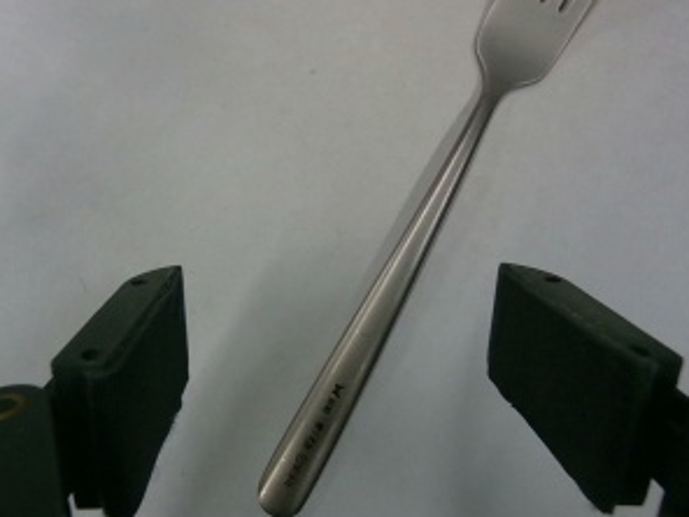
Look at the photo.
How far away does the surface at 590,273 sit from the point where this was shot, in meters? Around 0.15 meters
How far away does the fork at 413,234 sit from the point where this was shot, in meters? Around 0.14 meters
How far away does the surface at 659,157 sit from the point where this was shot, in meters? Around 0.15 meters
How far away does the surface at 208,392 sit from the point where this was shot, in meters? Around 0.13 meters
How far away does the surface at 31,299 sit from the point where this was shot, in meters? Around 0.13 meters
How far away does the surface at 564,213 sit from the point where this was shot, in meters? Around 0.15 meters
